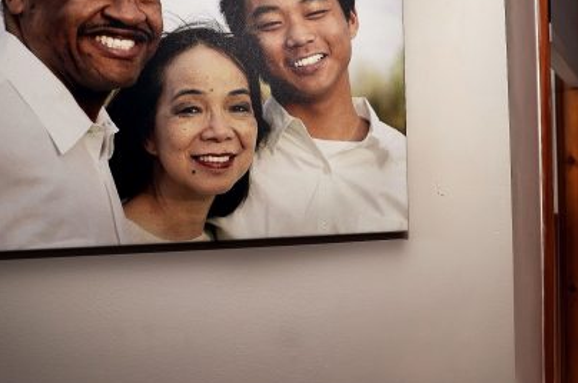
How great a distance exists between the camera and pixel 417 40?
50.6 inches

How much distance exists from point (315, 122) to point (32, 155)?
534 millimetres

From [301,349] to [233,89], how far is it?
54 centimetres

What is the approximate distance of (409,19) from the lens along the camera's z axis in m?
1.28

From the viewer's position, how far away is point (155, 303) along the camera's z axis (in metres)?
1.25

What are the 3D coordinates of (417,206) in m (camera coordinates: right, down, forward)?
(0.27, 0.03, 1.31)

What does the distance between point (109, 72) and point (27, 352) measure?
1.79 feet

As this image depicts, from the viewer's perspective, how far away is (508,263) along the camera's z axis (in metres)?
1.34

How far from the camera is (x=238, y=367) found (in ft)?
4.17

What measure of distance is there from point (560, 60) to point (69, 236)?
133 cm

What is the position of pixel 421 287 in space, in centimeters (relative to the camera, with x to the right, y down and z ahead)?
(28, 20, 131)

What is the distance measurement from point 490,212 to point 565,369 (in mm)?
1244

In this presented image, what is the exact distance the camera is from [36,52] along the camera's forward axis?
1.17 meters

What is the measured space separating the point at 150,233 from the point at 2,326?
32 centimetres

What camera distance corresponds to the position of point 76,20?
1.17 meters

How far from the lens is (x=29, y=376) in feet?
4.02

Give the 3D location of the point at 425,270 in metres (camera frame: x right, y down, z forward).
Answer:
(0.29, 0.17, 1.31)

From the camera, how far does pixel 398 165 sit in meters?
1.27
